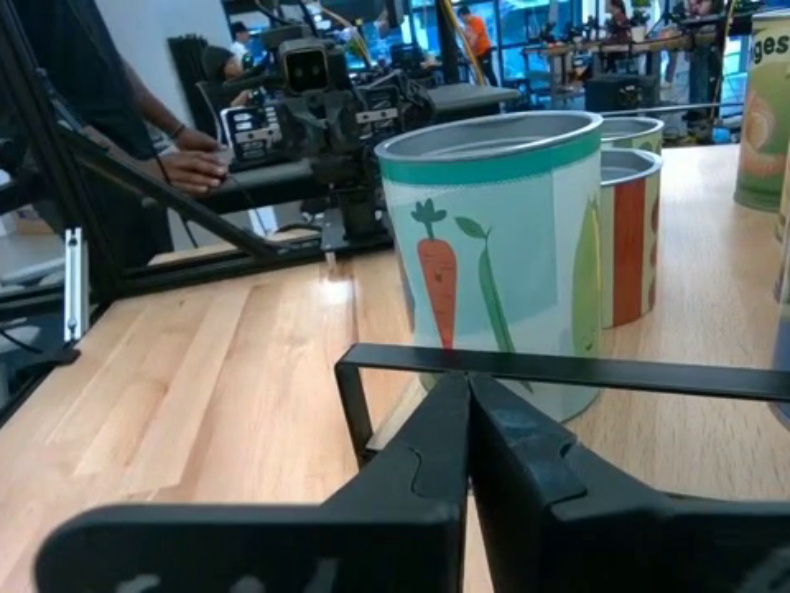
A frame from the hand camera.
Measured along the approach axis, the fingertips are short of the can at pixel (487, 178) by 3.9 cm.
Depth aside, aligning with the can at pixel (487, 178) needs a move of 0.6 cm to the right and 3.8 cm up.
